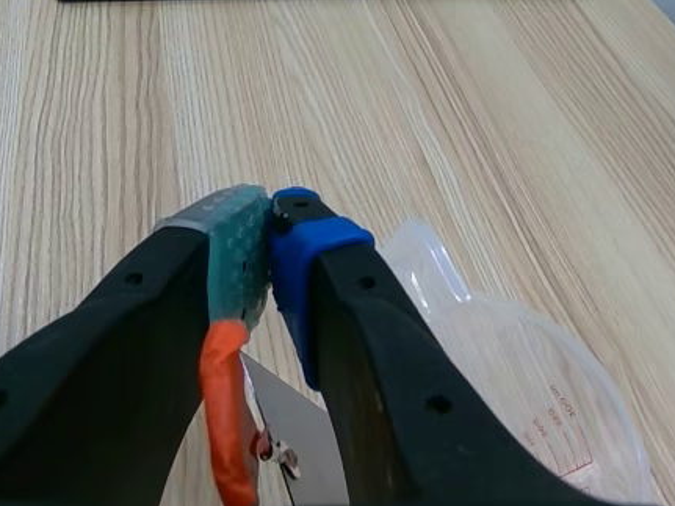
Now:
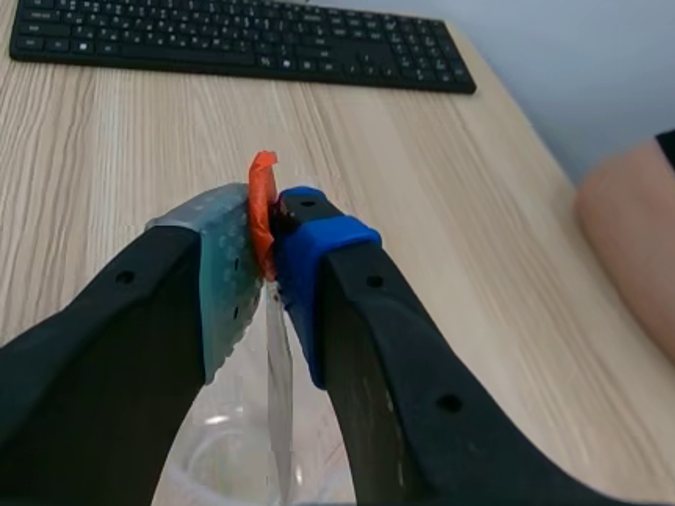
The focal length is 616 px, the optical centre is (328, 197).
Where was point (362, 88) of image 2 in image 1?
out of view
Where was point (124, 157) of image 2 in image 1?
[208, 107]
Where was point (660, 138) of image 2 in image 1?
out of view
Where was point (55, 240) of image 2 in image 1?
[145, 218]
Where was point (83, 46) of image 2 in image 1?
out of view
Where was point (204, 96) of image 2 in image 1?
[286, 22]
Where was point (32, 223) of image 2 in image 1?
[115, 199]
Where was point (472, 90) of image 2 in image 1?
out of view
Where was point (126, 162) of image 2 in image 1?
[210, 112]
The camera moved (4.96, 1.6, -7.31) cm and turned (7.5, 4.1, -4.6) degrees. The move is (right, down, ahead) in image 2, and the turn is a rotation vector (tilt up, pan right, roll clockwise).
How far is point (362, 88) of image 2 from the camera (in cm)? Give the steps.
Match in image 1: out of view, so can't triangulate
Depth by eye ≈ 55.9 cm
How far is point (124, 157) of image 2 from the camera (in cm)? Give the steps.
Match in image 1: (208, 107)
Lens distortion: small
With the camera's turn undone = (208, 107) rotated by (-7.5, -4.1, 4.6) degrees = (168, 176)
Disparity in x = 168 - 124 = 44 px
Pixels from centre = 168 - 328 = -160 px
Depth = (focal length * move right - pixels from centre * move ahead) / disparity = (616 * 4.96 - (-160) * (-7.31)) / 44 = (3055.36 - 1169.6) / 44 = 1885.76 / 44 = 42.9 cm
